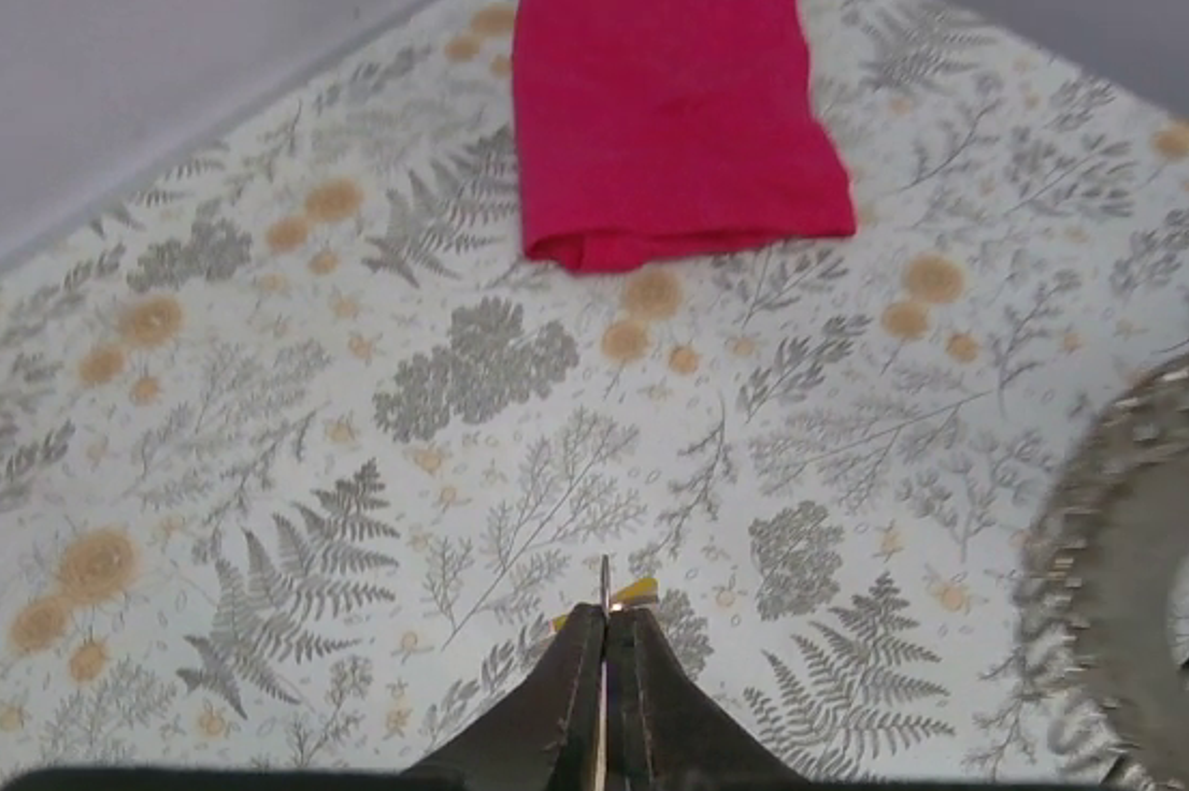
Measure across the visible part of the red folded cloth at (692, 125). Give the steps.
True size ≈ 21.1 cm
Edge pixels: (517, 136), (817, 118)
Apparent size = √((817 − 517)² + (136 − 118)²) = 301 px
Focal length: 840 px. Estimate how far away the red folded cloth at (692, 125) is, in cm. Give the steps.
Distance from the camera = focal length × true size / apparent size = 840 × 21.1 / 301 = 58.9 cm
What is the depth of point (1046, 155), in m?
0.584
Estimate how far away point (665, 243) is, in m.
0.539
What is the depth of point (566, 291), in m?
0.541
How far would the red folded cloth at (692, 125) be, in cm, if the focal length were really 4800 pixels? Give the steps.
Distance from the camera = focal length × true size / apparent size = 4800 × 21.1 / 301 = 336.5 cm
